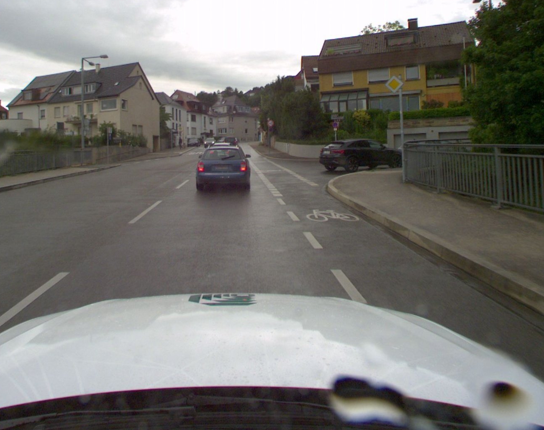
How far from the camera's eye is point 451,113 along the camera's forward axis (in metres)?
31.9

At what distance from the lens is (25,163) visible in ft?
63.6

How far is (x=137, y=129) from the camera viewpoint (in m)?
47.8

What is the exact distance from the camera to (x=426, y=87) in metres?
37.4

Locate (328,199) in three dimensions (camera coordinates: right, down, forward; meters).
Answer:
(1.37, -0.42, 10.78)

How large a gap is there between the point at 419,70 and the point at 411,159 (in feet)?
95.8

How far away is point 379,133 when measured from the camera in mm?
34407

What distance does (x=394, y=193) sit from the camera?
35.5ft

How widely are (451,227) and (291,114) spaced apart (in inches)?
1254

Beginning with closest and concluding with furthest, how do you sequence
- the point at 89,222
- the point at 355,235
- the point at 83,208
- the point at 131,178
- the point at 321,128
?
the point at 355,235 < the point at 89,222 < the point at 83,208 < the point at 131,178 < the point at 321,128

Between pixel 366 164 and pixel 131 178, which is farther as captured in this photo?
pixel 366 164

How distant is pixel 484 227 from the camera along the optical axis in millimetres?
6826

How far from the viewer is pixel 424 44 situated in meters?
37.2

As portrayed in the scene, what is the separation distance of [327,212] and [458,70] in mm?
36293

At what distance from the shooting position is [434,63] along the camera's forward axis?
3808 centimetres

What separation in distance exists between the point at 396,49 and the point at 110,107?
33120 millimetres

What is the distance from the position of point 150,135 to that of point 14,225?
148 feet

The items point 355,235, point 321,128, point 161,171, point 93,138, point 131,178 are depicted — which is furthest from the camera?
point 93,138

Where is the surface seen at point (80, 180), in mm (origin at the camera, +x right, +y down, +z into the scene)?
(-8881, -1515, 17771)

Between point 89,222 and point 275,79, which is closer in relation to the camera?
point 89,222

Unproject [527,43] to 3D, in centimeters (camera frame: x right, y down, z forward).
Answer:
(844, -569, 1405)

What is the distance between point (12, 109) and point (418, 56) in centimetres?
5248

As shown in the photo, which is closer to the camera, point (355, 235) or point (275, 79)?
point (355, 235)
